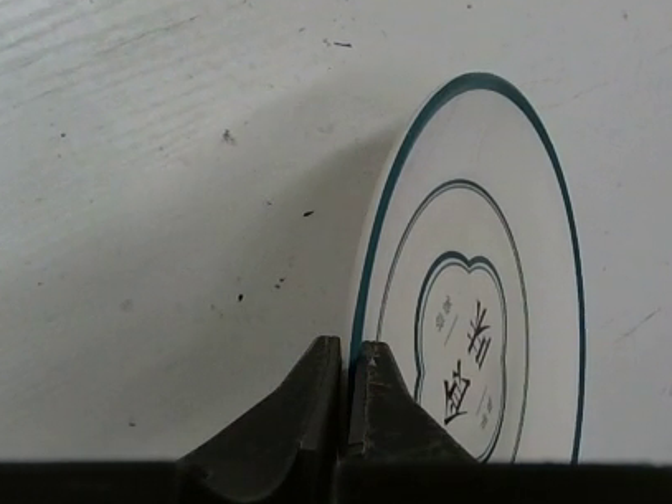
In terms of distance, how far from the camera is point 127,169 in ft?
0.74

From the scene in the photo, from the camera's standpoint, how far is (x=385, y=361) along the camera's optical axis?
12.5cm

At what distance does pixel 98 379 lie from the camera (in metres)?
0.23

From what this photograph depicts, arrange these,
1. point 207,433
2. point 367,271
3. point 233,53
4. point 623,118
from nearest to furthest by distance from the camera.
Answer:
point 367,271, point 233,53, point 207,433, point 623,118

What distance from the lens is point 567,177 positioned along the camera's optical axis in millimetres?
304

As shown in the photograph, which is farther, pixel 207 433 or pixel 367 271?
pixel 207 433

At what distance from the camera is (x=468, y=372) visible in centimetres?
21.9

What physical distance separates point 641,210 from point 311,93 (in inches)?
7.49

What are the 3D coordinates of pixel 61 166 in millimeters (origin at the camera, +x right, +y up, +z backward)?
(-89, 28, -218)

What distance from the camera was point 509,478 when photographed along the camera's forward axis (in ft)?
0.11

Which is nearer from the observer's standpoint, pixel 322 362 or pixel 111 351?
pixel 322 362

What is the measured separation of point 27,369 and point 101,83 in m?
0.10

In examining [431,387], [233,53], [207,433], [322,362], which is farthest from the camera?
[207,433]

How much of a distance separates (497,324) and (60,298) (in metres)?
0.15

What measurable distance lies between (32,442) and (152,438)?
0.04m

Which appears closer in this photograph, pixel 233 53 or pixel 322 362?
pixel 322 362

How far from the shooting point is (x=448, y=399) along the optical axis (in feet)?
0.70

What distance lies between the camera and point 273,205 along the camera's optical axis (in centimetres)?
24.8

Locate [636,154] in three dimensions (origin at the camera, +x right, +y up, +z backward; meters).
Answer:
(0.152, 0.049, -0.320)

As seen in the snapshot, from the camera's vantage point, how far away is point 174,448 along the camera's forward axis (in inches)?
9.83

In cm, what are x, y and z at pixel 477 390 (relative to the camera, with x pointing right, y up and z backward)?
(5.0, -4.9, -22.4)
